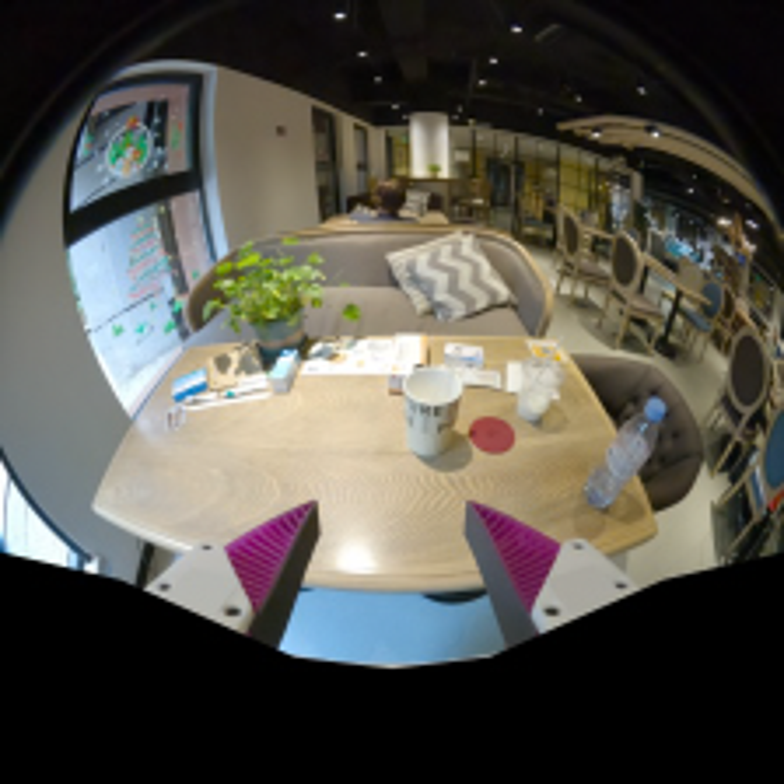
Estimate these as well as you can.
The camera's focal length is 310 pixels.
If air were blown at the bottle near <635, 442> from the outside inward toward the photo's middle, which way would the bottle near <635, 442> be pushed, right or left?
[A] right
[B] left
[B]
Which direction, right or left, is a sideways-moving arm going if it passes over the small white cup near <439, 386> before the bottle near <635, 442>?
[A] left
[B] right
[B]
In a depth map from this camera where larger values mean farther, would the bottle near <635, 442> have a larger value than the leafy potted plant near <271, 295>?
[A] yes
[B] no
[B]
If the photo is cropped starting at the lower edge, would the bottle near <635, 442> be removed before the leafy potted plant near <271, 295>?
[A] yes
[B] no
[A]
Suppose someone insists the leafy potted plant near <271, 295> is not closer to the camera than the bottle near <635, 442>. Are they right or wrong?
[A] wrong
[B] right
[B]
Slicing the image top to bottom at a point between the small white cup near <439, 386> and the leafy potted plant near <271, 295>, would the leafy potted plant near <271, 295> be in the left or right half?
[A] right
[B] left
[B]
